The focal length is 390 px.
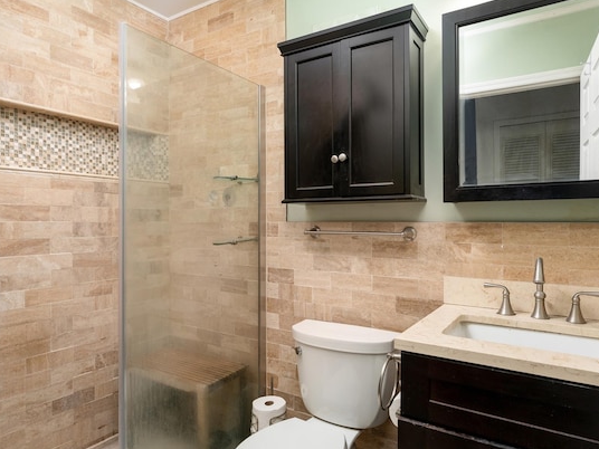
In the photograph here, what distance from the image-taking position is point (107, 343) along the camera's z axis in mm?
2261

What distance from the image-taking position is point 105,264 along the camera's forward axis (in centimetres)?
225

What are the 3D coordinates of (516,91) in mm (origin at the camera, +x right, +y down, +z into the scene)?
(811, -498, 1416)

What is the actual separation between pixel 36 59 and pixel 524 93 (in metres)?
2.22

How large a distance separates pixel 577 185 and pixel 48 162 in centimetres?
234

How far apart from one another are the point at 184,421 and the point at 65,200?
4.19 feet

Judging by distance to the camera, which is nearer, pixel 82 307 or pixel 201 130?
pixel 201 130

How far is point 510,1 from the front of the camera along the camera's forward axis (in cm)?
139

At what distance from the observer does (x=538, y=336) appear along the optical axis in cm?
129

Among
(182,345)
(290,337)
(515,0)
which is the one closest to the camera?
(515,0)

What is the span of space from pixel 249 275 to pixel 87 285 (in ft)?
2.97

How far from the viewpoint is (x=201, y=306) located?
1800 mm

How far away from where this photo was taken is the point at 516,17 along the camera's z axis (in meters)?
1.41

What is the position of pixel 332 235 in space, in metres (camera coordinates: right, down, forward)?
(0.16, 0.05, 1.90)

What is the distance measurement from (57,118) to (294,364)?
5.83 feet

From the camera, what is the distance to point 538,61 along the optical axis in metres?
1.39

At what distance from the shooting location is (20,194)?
74.8 inches

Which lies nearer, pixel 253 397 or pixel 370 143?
pixel 370 143

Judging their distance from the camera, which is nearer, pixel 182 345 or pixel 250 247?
pixel 182 345

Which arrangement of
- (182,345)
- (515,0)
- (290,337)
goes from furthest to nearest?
1. (290,337)
2. (182,345)
3. (515,0)

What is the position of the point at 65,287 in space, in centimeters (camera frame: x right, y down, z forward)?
(-122, 33, 207)

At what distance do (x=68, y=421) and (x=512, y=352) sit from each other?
2173mm

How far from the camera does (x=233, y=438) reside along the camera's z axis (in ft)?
6.43
